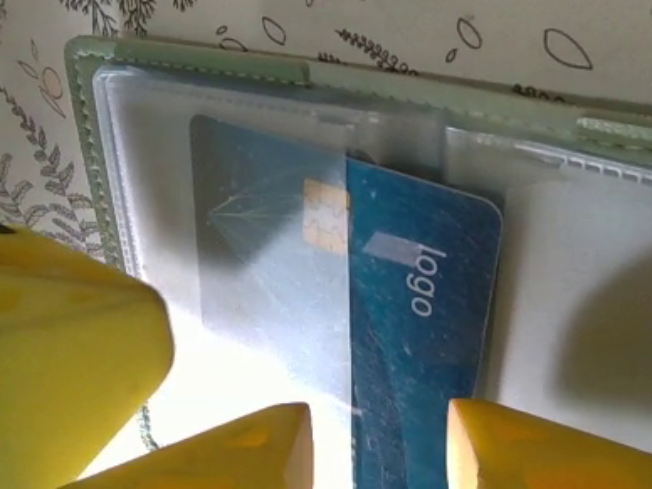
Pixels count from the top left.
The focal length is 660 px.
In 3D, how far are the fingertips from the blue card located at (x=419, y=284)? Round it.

It's 2 centimetres.

